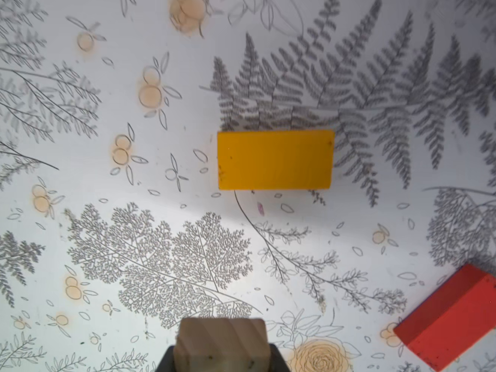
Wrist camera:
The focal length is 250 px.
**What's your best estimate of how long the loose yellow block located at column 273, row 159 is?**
~6.0cm

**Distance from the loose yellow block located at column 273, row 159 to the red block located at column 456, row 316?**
~14.0cm

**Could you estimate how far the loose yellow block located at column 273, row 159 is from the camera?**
~13.4cm

